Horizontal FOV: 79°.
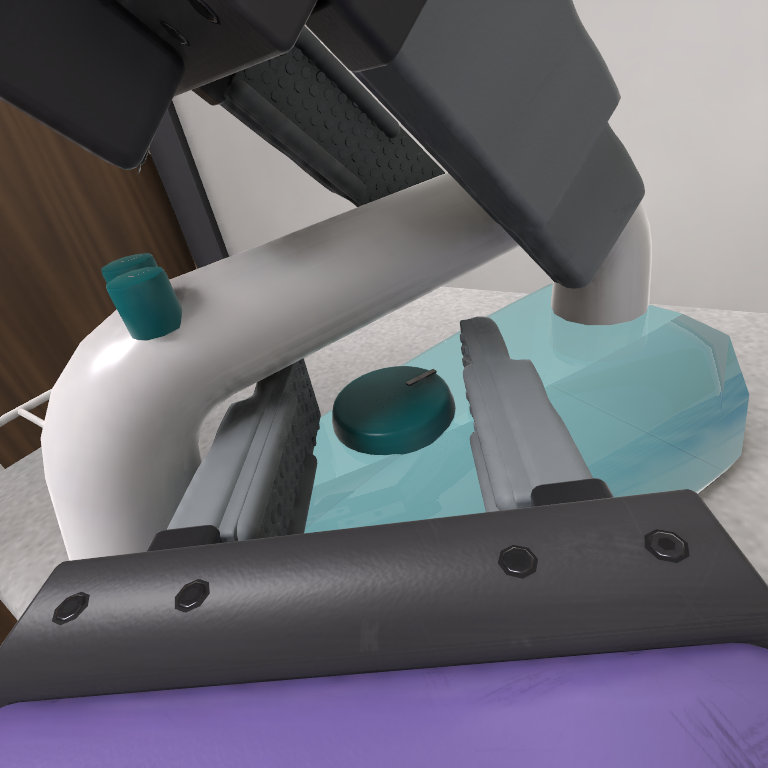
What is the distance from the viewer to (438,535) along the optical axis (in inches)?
2.52

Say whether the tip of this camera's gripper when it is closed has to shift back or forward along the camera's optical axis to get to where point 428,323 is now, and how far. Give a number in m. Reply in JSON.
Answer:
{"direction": "forward", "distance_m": 0.225}

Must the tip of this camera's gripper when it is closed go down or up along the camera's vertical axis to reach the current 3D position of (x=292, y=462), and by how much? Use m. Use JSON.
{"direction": "down", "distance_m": 0.025}

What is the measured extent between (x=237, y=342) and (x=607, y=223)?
3.46 inches

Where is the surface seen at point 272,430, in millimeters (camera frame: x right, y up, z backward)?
(-27, -11, -111)

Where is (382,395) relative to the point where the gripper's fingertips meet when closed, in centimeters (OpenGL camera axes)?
(-0.1, -0.8, -0.3)

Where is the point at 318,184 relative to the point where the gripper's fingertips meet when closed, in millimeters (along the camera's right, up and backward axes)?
(-78, 231, -398)

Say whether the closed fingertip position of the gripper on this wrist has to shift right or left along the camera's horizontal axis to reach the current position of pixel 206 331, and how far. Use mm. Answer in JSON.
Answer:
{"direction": "left", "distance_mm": 39}

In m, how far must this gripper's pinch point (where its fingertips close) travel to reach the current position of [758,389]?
0.218

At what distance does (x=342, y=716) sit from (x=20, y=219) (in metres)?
0.725

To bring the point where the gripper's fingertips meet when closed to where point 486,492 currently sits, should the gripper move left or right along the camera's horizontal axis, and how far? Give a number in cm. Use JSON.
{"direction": "right", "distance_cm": 2.4}

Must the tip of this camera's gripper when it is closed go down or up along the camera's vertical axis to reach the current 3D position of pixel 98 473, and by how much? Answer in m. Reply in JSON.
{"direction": "down", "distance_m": 0.024}

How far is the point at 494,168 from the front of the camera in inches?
3.18

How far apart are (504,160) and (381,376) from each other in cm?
9.5

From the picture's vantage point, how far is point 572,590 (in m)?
0.054

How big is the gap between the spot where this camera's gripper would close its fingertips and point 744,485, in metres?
0.167

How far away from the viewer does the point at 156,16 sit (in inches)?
2.72

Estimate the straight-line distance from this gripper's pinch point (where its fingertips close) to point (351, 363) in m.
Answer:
0.195

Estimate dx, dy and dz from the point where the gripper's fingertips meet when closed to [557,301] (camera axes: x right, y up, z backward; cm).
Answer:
(7.1, 2.9, -3.9)

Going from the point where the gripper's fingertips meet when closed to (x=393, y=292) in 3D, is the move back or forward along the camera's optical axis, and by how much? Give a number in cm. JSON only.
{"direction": "back", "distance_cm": 3.1}
